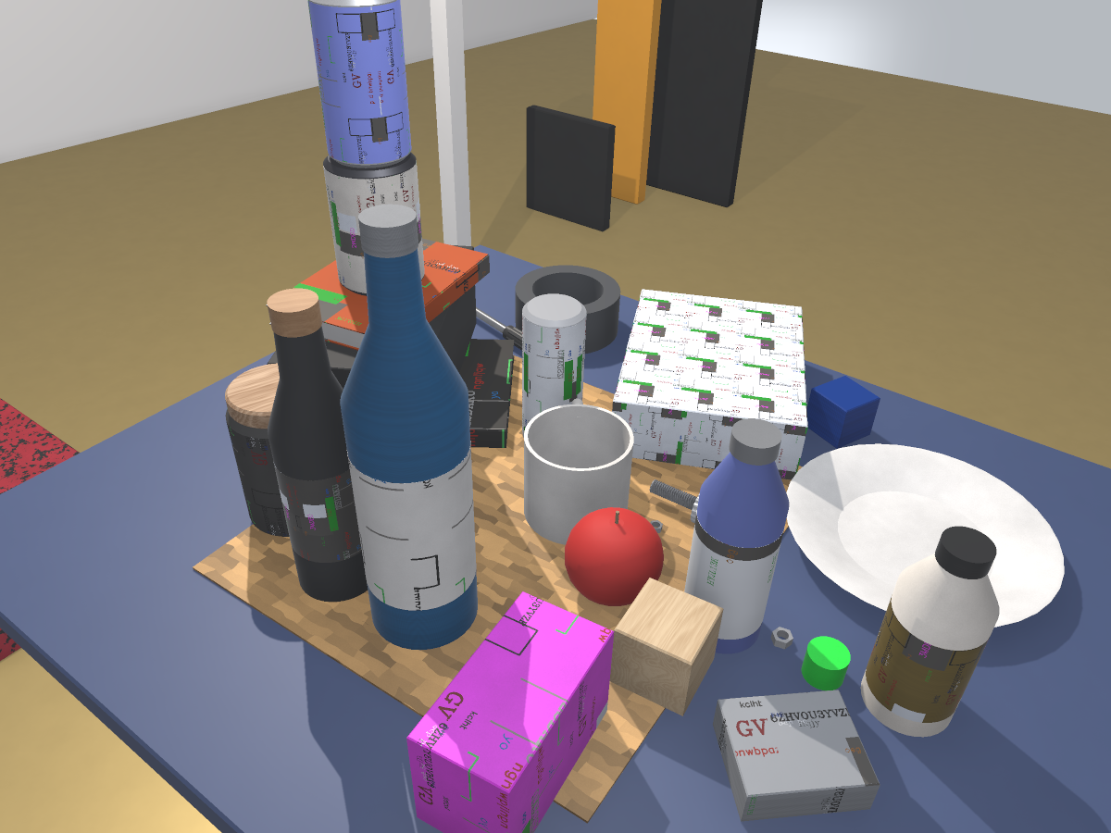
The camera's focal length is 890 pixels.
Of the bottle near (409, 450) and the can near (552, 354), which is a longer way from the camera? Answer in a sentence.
Of the bottle near (409, 450) and the can near (552, 354), the one with the larger depth is the can.
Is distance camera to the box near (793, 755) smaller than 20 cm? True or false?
false
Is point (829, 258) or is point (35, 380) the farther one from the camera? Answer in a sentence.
Of point (829, 258) and point (35, 380), the more remote from the camera is point (829, 258).
